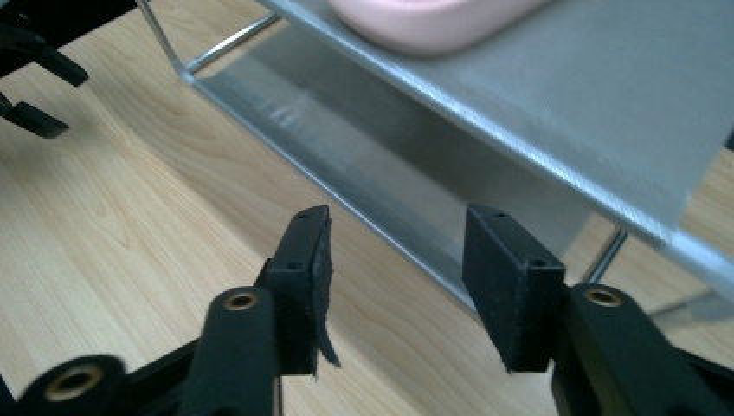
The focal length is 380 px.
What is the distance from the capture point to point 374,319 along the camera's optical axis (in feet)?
1.011

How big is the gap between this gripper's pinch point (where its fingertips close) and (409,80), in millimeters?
89

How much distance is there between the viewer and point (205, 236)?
13.74 inches

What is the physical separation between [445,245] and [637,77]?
7.70 inches

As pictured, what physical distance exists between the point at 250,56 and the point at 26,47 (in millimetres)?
212

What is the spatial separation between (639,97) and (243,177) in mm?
325

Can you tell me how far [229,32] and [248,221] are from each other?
0.940ft

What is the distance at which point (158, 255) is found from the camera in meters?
0.341

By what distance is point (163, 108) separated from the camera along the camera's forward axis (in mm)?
428

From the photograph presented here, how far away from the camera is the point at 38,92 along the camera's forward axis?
0.446 m

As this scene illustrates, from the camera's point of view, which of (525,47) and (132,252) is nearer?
(525,47)

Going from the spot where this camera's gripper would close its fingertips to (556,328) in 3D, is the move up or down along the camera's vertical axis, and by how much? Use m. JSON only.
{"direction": "down", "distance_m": 0.017}

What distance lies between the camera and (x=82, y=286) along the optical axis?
32.8 cm

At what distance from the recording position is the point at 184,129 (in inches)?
16.22

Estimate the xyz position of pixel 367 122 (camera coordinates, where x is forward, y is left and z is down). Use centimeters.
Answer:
(40.9, -0.2, -9.3)

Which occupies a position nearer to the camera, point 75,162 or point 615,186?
point 615,186

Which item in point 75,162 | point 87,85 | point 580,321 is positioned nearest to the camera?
point 580,321

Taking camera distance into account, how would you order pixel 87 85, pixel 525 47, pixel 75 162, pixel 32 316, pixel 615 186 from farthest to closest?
pixel 87 85 → pixel 75 162 → pixel 32 316 → pixel 525 47 → pixel 615 186

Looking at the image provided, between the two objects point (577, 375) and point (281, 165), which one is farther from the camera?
point (281, 165)

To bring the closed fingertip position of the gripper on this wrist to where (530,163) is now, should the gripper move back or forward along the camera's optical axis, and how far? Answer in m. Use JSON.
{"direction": "forward", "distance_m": 0.039}

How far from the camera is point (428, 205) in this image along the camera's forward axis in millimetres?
357

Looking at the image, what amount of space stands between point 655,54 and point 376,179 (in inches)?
9.29

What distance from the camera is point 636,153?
153 mm

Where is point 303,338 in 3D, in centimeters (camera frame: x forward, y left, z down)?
(7.5, 1.3, 2.6)

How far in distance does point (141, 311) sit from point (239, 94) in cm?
25.2

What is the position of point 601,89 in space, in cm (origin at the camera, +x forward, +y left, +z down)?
(17.1, -10.8, -5.4)

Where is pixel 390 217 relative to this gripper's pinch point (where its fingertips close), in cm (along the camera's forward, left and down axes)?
(23.9, -1.4, 0.3)
